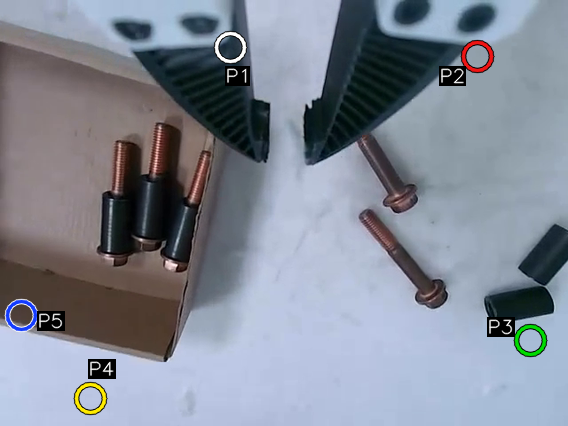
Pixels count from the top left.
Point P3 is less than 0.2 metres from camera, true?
No.
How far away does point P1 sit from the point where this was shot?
0.084 metres.
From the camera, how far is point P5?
0.225 metres.
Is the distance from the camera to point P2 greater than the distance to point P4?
No.
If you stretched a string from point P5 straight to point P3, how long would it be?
0.319 metres.
